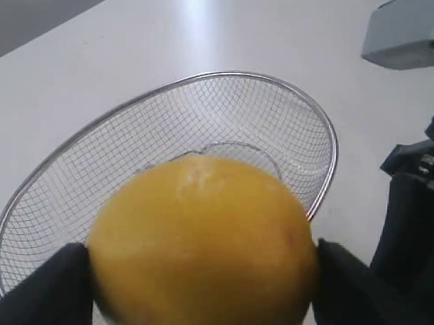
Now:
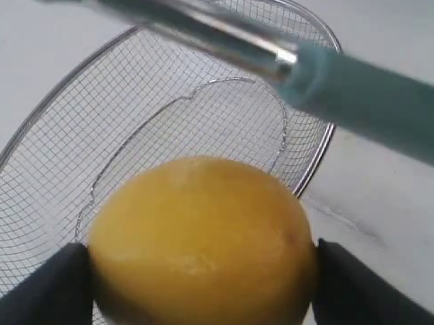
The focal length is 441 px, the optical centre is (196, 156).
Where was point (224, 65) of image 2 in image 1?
[234, 130]
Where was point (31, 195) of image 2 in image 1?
[49, 211]
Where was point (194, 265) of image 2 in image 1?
moved
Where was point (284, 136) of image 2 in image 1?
hidden
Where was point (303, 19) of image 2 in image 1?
[308, 106]
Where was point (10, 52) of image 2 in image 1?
[45, 83]
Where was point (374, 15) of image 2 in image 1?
[367, 112]
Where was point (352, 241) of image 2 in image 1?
hidden
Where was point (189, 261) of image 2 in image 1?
moved
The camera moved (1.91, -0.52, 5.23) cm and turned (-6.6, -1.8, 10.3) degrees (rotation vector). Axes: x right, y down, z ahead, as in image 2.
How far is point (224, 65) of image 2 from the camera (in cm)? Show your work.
In image 1: (234, 130)
Lens distortion: small
Corrected for the turn = (234, 130) rotated by (6.6, 1.8, -10.3) degrees = (239, 71)
Disparity in x = 239 - 224 = 15 px
Pixels from centre = 239 - 196 = 43 px
Depth = (focal length * move right - pixels from centre * move ahead) / disparity = (441 * 1.91 - 43 * 5.23) / 15 = (842.31 - 224.89) / 15 = 617.42 / 15 = 41.2 cm
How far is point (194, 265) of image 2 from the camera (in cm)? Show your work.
In image 1: it moved, so can't triangulate
Depth: about 9.6 cm
